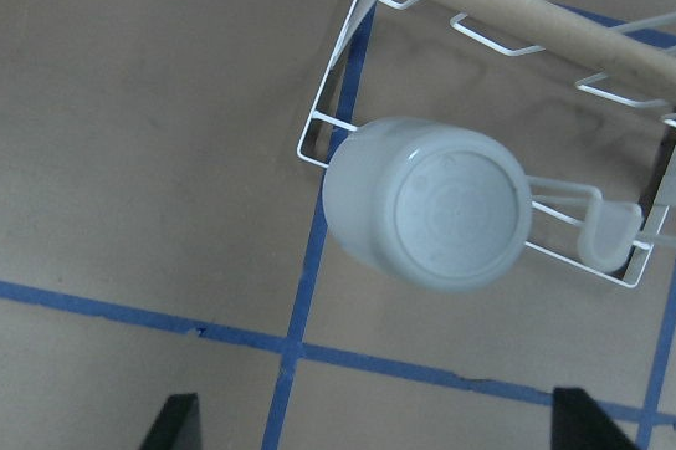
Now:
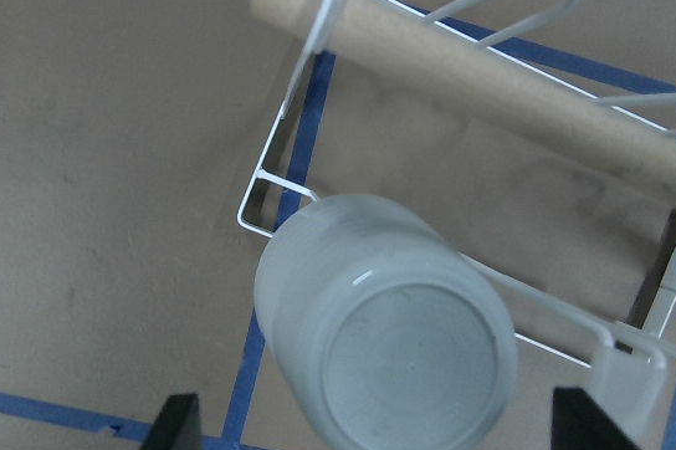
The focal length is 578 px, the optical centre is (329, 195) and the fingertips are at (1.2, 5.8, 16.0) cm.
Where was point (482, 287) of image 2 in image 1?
[507, 156]
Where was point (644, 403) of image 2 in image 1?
[625, 238]
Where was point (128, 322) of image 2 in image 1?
[208, 242]
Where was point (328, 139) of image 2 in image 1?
[369, 85]
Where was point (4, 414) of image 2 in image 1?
[109, 320]
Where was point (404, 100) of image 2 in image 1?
[433, 50]
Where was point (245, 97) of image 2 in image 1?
[299, 53]
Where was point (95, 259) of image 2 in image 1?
[179, 190]
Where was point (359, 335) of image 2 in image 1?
[420, 188]
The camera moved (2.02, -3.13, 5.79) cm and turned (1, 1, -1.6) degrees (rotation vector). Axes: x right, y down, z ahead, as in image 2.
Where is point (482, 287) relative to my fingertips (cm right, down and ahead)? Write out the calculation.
Match in image 1: (507, 156)
Lens distortion: small
Without the rotation = (507, 156) rotated by (-1, -1, 1.6) degrees = (497, 171)
Disparity in y = 171 - 287 = -116 px
Pixels from centre = 171 - 195 = -24 px
Depth = (focal length × move down - pixels from centre × move ahead) / disparity = (578 × (-3.13) - (-24) × 5.79) / (-116) = (-1809.14 - (-138.96)) / (-116) = -1670.18 / (-116) = 14.4 cm
Right of the camera = (x - centre x) × depth / focal length = (482 - 329) × 14.4 / 578 = 3.8 cm
Down from the camera = (y - centre y) × depth / focal length = (287 - 195) × 14.4 / 578 = 2.3 cm
From the fingertips = (right, down, depth) - fingertips = (3.8, 2.3, 14.4) - (1.2, 5.8, 16.0) = (2.6, -3.5, -1.6) cm
Between the fingers? no
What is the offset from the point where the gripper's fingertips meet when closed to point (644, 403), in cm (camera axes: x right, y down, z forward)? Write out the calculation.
Match in image 1: (625, 238)
Lens distortion: small
Without the rotation = (625, 238) rotated by (-1, -1, 1.6) degrees = (611, 256)
Disparity in y = 256 - 403 = -147 px
Pixels from centre = 256 - 195 = 61 px
Depth = (focal length × move down - pixels from centre × move ahead) / disparity = (578 × (-3.13) - 61 × 5.79) / (-147) = (-1809.14 - 353.19) / (-147) = -2162.33 / (-147) = 14.7 cm
Right of the camera = (x - centre x) × depth / focal length = (644 - 329) × 14.7 / 578 = 8.0 cm
Down from the camera = (y - centre y) × depth / focal length = (403 - 195) × 14.7 / 578 = 5.3 cm
From the fingertips = (right, down, depth) - fingertips = (8.0, 5.3, 14.7) - (1.2, 5.8, 16.0) = (6.8, -0.5, -1.3) cm
Between the fingers? no
